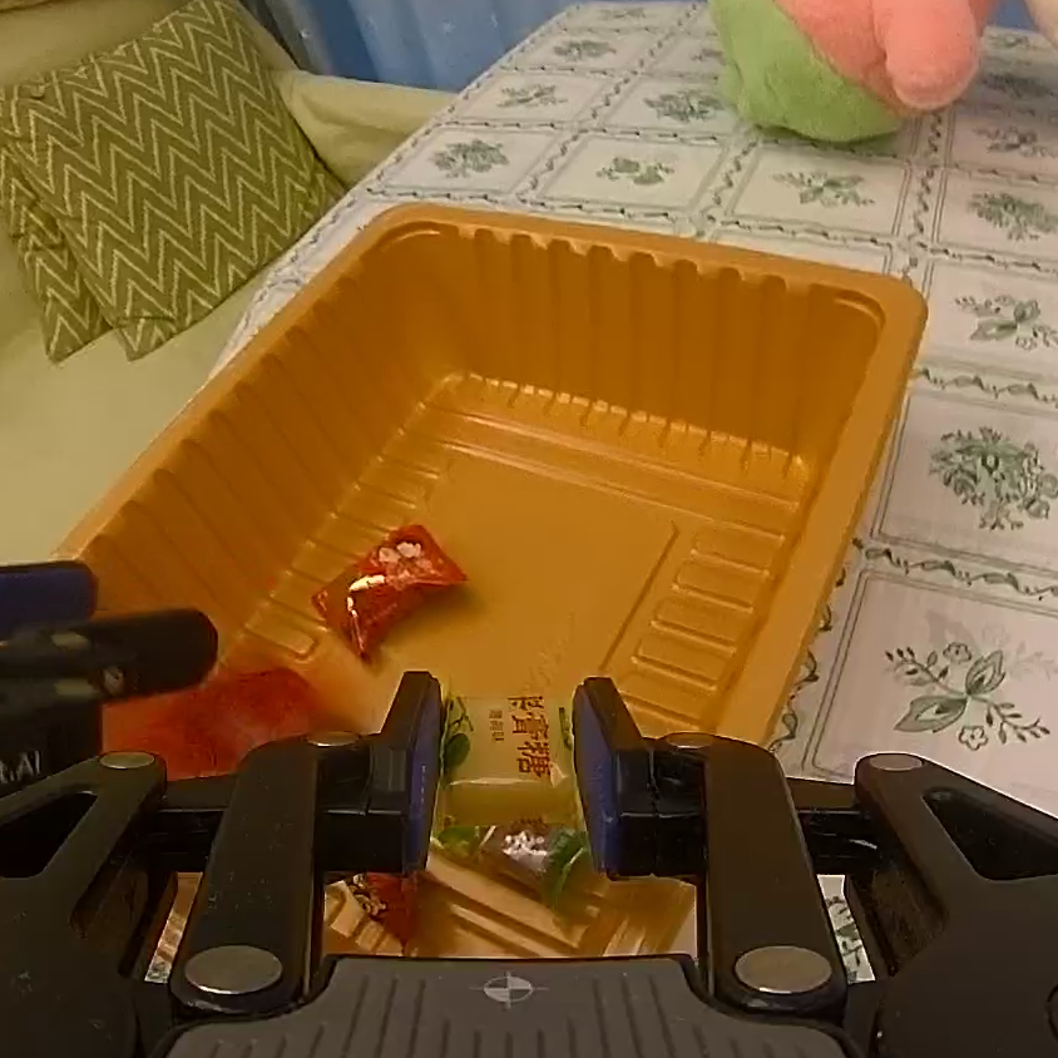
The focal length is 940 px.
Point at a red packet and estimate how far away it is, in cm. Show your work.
Location: (408, 567)
Edge pixels: (336, 631), (440, 546)
Span in the image = √((440 - 336)² + (631 - 546)²) = 134 px
Actual span ≈ 4.4 cm
Depth = focal length · actual span / span in the image = 940 · 4.4 / 134 = 30.9 cm
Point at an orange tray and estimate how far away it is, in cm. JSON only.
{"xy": [637, 436], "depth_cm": 34.6}
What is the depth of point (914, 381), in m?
0.336
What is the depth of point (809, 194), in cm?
43.6
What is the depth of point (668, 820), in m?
0.092
